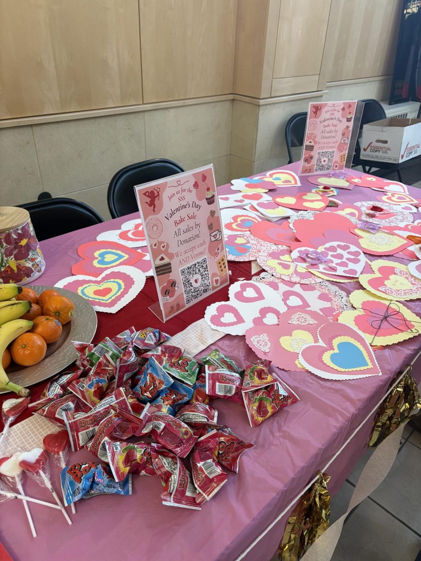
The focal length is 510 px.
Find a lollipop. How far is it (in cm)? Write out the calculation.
Pixel: (58, 449)
Edges: (54, 432), (74, 513)
Apparent size = √((74 − 54)² + (513 − 432)²) = 83 px
True size ≈ 11.0 cm
Depth = focal length × true size ÷ apparent size = 510 × 11.0 ÷ 83 = 67.6 cm
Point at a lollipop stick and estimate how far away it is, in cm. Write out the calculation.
Pixel: (25, 507)
Edges: (16, 477), (35, 536)
Apparent size = √((35 − 16)² + (536 − 477)²) = 62 px
True size ≈ 7.8 cm
Depth = focal length × true size ÷ apparent size = 510 × 7.8 ÷ 62 = 64.2 cm
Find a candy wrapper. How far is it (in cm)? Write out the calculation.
Pixel: (207, 466)
Edges: (205, 434), (208, 499)
Apparent size = √((208 − 205)² + (499 − 434)²) = 65 px
True size ≈ 8.1 cm
Depth = focal length × true size ÷ apparent size = 510 × 8.1 ÷ 65 = 63.6 cm
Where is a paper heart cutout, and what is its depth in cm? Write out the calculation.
Pixel: (107, 288)
Edges: (55, 285), (144, 284)
Apparent size = √((144 − 55)² + (285 − 284)²) = 89 px
True size ≈ 17.5 cm
Depth = focal length × true size ÷ apparent size = 510 × 17.5 ÷ 89 = 100.3 cm
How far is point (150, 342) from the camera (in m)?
0.79
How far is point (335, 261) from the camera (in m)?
1.10
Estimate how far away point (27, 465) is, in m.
0.64
